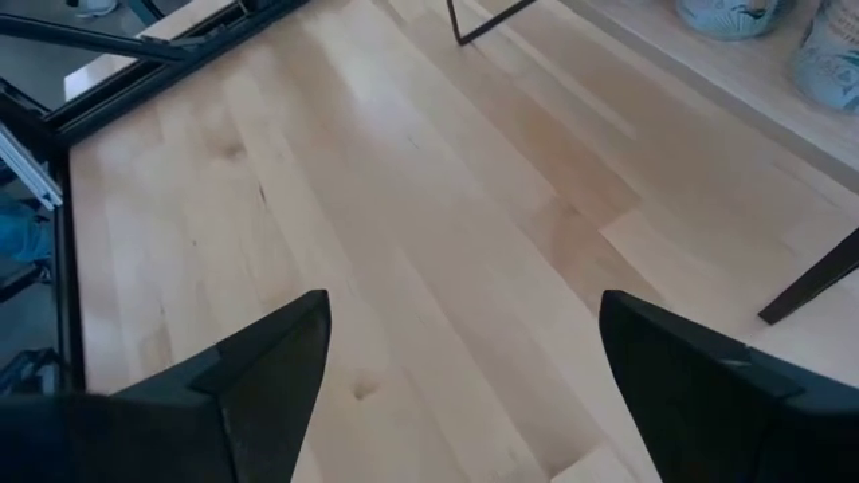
Q: How far left/right must the TCP travel to sit in line with the black shelf leg seen at <839, 262>? A rough figure will do. Don't use digits.
A: One hundred ninety millimetres right.
Q: Along the direction of approach, how far does the black shelf leg seen at <839, 262> lie ahead of the tips? A rough figure will do. Don't use digits.
A: One hundred one millimetres.
